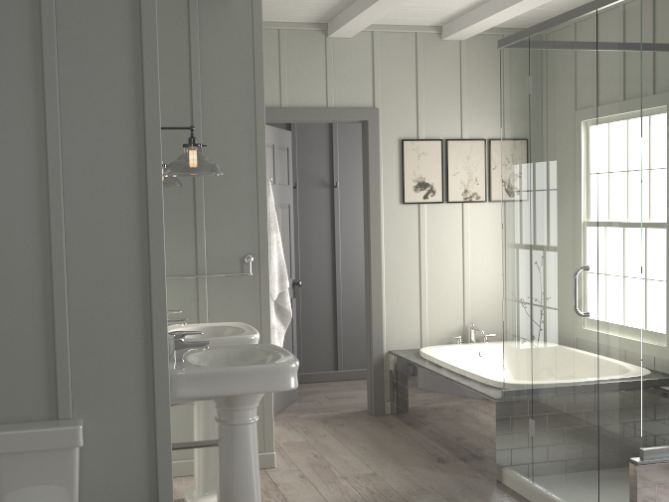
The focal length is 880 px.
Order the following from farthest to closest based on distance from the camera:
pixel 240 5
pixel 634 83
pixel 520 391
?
pixel 240 5
pixel 520 391
pixel 634 83

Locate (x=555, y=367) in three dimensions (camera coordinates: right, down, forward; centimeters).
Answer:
(105, 56, 423)

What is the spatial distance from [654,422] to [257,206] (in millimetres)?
2418

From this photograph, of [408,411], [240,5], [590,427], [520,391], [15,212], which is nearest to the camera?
[15,212]

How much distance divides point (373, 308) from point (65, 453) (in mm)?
3553

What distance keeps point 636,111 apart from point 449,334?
10.4ft

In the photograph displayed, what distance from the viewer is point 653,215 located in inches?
141

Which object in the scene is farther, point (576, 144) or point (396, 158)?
point (396, 158)

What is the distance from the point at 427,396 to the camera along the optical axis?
18.6 ft

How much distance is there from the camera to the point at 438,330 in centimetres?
645

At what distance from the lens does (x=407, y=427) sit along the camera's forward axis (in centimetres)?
597

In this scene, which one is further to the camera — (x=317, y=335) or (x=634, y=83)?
(x=317, y=335)

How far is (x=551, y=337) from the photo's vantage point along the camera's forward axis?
4262 millimetres

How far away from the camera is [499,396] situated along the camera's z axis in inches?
189

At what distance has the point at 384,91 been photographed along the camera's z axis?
6.26 metres

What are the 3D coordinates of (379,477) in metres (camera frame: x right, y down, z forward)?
(0.25, 1.26, 4.88)

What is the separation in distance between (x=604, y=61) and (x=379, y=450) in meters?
2.76

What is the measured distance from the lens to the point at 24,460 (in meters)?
2.91

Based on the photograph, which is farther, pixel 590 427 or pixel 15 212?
pixel 590 427

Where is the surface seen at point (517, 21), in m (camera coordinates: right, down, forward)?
(1.29, -1.62, 6.28)

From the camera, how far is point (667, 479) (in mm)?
3590

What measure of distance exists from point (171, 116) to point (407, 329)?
2.48 m

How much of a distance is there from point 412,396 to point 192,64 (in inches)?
104
